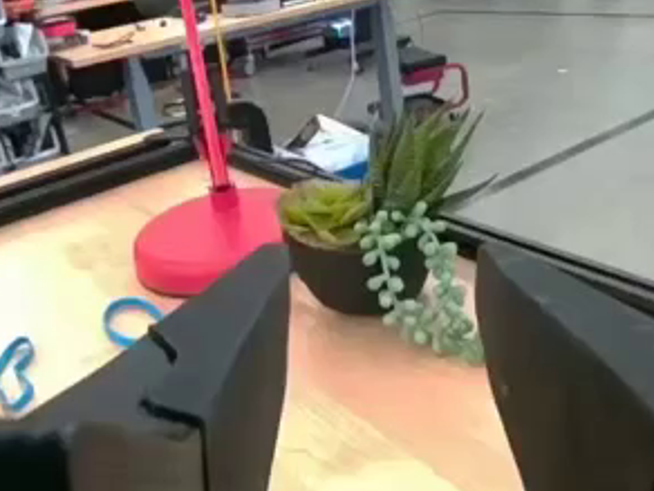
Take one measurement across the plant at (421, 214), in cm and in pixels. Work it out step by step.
True size ~ 13.5 cm
Edge pixels: (416, 342), (425, 118)
Size in the image = sqrt((425 - 416)**2 + (342 - 118)**2) = 224 px
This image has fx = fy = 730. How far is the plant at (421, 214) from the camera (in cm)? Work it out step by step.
Depth = focal length * true size / size in the image = 730 * 13.5 / 224 = 44.0 cm
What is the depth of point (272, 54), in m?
5.070
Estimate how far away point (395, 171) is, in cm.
44.4
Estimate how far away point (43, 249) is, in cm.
64.4
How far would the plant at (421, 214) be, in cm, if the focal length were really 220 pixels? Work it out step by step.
Depth = focal length * true size / size in the image = 220 * 13.5 / 224 = 13.3 cm
